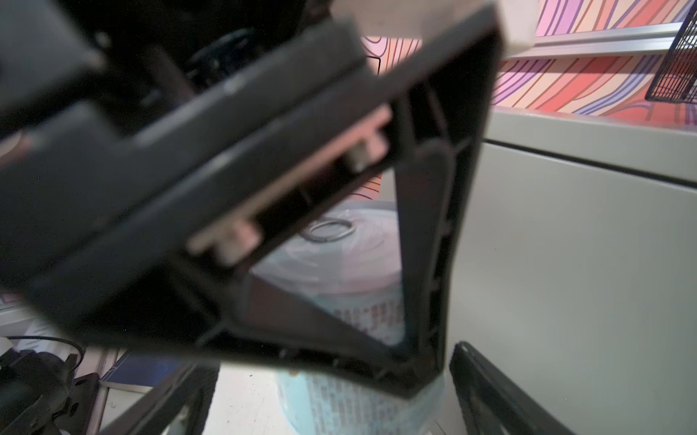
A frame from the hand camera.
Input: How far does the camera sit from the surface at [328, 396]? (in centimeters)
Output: 7.2 centimeters
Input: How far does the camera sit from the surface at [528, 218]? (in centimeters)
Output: 18.0 centimeters
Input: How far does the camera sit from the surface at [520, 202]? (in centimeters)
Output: 18.3 centimeters
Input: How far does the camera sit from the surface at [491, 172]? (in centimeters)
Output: 19.8 centimeters
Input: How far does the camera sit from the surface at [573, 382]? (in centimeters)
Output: 17.1 centimeters
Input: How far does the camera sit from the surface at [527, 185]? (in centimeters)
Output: 17.7 centimeters
